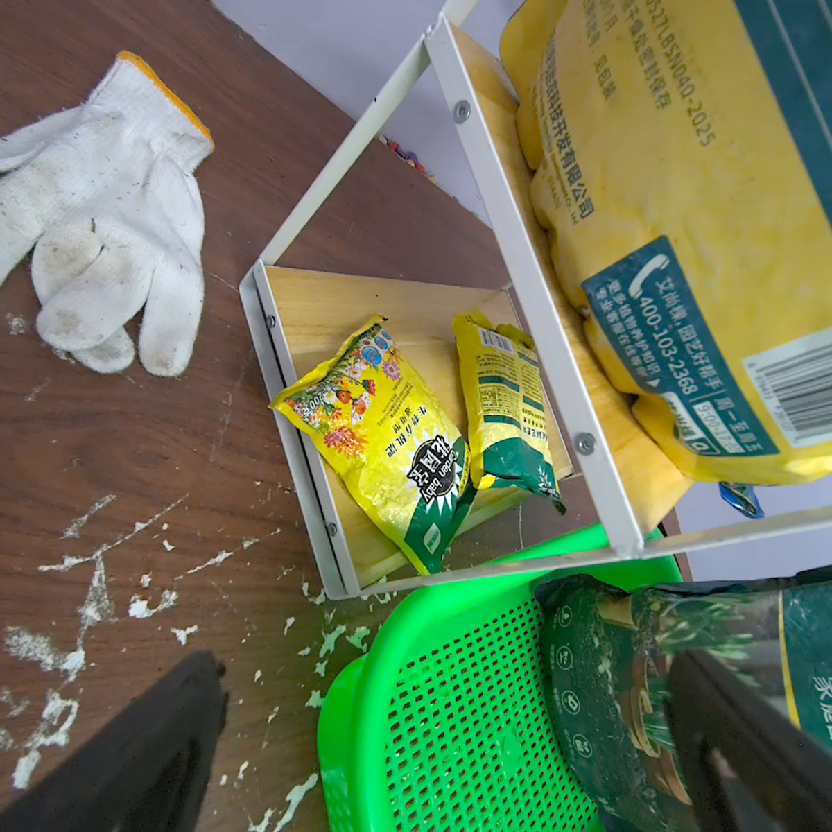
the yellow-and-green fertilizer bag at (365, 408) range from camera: 28.2 cm
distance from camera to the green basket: 30.2 cm
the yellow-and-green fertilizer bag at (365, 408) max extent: 13.6 cm
